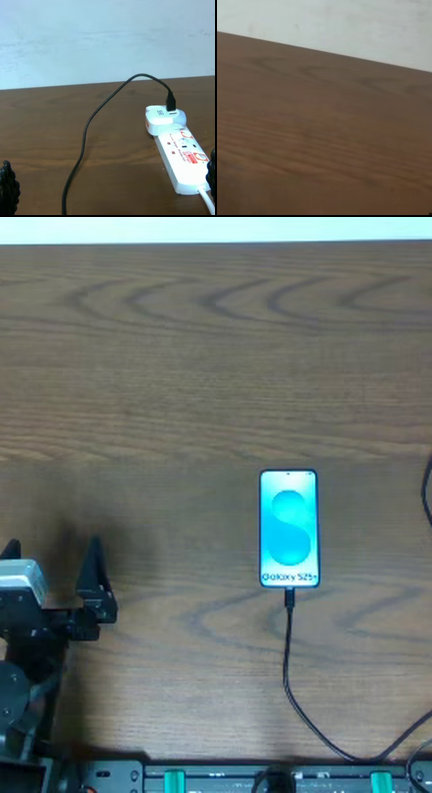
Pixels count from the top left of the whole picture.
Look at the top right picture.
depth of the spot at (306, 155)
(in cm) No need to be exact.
roughly 35 cm
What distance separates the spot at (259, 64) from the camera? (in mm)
roughly 509 mm
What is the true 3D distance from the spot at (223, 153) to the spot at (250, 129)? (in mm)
roughly 52 mm
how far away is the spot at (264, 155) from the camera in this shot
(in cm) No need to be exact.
roughly 34 cm
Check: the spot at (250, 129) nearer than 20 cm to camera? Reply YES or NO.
NO
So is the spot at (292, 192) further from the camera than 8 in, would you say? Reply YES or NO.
YES
